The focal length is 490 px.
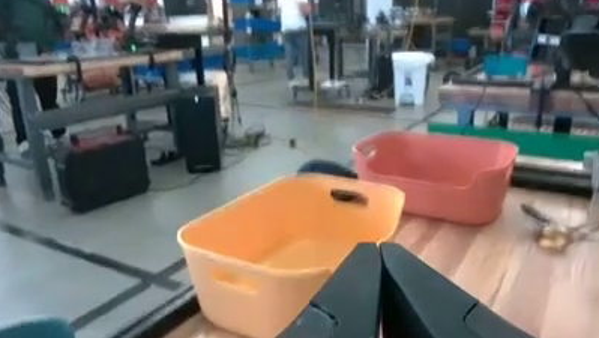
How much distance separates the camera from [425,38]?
15.899 feet

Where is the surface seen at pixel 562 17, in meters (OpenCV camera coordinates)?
(0.310, -0.179, 0.553)

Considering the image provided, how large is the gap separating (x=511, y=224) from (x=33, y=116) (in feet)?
10.792

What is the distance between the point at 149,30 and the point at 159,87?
46.7 cm

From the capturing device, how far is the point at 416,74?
4.977 metres

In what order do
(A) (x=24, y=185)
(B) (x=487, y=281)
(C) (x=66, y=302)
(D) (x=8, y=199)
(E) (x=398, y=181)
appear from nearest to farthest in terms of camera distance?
(B) (x=487, y=281) < (E) (x=398, y=181) < (C) (x=66, y=302) < (D) (x=8, y=199) < (A) (x=24, y=185)

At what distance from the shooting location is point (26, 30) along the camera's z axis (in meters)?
3.356

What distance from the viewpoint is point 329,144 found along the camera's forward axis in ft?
13.854

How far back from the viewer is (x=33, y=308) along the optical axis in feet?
6.782

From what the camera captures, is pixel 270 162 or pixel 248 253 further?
pixel 270 162

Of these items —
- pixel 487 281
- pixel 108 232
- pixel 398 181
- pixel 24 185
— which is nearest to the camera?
pixel 487 281

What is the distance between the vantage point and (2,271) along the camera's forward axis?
238.6 centimetres

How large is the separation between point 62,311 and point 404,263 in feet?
7.369

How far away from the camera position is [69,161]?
9.787 feet

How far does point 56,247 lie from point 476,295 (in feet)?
8.602

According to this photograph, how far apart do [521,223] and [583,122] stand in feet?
4.203

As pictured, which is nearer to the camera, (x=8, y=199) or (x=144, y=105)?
(x=8, y=199)

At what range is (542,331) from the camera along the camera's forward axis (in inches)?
15.26

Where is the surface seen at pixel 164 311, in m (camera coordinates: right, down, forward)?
(-0.114, 0.121, 0.418)

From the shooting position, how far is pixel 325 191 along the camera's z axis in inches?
22.00

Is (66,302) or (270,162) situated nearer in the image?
(66,302)

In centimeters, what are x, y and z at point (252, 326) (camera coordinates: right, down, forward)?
(-3.7, 12.9, 39.7)

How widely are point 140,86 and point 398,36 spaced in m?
2.656
